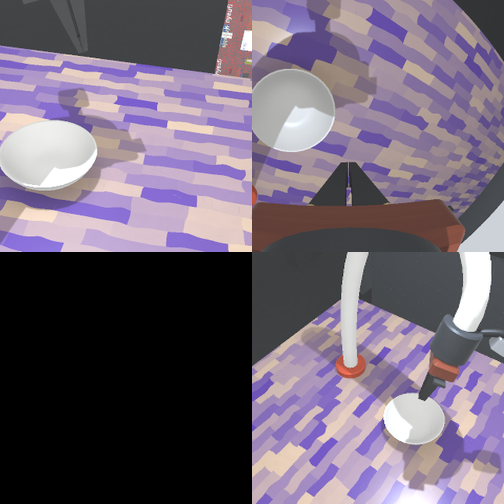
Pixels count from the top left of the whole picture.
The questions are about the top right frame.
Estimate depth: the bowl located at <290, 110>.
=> The bowl located at <290, 110> sits about 31.3 cm away.
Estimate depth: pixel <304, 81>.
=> Pixel <304, 81> sits about 29.0 cm away.
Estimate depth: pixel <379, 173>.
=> Pixel <379, 173> sits about 47.2 cm away.
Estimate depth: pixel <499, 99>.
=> Pixel <499, 99> sits about 53.3 cm away.
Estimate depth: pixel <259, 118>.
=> Pixel <259, 118> sits about 27.9 cm away.
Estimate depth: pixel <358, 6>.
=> Pixel <358, 6> sits about 27.8 cm away.
